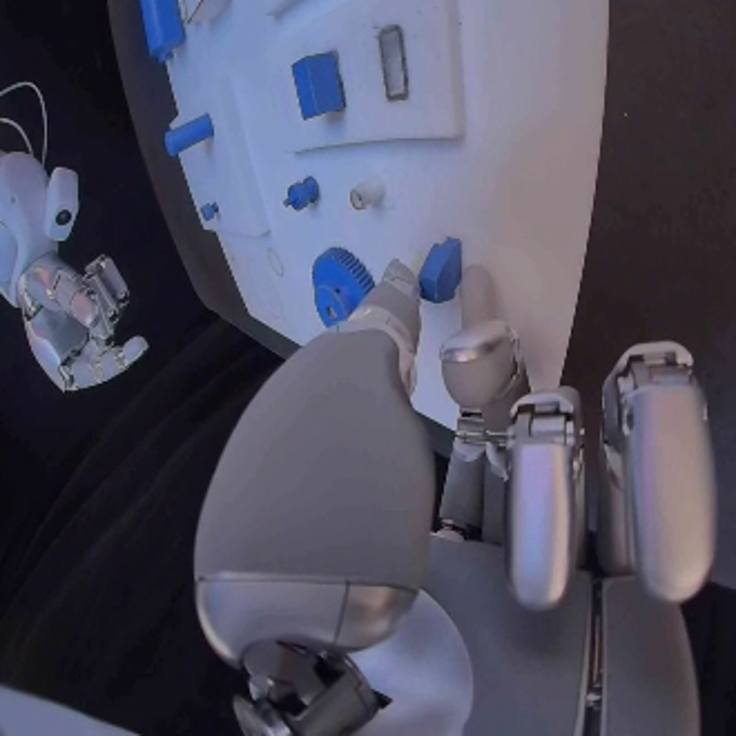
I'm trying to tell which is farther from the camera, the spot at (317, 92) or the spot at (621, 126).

spot at (317, 92)

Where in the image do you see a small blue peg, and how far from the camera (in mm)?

(442, 268), 128 millimetres

